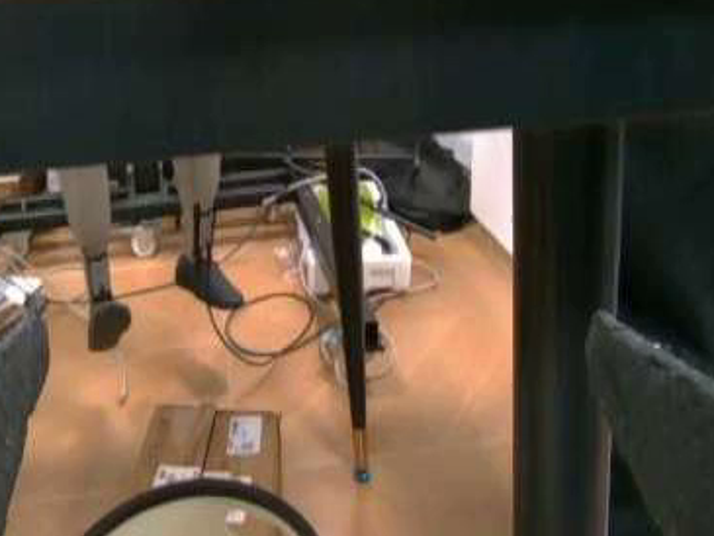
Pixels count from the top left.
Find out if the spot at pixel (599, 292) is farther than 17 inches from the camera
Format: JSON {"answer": false}
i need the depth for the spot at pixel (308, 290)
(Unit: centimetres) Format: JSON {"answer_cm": 178.5}
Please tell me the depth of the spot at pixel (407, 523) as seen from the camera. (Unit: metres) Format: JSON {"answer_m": 1.155}
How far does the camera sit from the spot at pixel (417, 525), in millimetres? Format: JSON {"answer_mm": 1151}
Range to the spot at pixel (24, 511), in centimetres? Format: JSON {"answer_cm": 109.9}
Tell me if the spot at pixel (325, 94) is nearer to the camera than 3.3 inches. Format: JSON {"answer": false}
